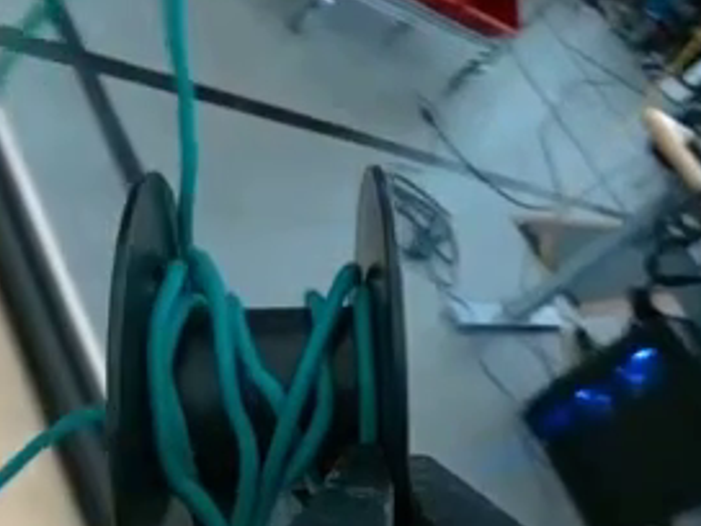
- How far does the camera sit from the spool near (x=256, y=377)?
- Approximately 12 centimetres
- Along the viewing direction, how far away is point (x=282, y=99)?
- Approximately 255 centimetres
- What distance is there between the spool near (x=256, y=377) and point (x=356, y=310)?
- Approximately 2 centimetres
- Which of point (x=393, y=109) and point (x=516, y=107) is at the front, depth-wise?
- Point (x=393, y=109)
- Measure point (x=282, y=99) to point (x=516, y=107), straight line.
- Approximately 209 centimetres
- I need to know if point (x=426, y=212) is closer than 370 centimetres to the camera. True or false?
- True
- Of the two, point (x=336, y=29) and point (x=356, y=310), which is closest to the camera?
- Point (x=356, y=310)
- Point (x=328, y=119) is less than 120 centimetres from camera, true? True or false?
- False
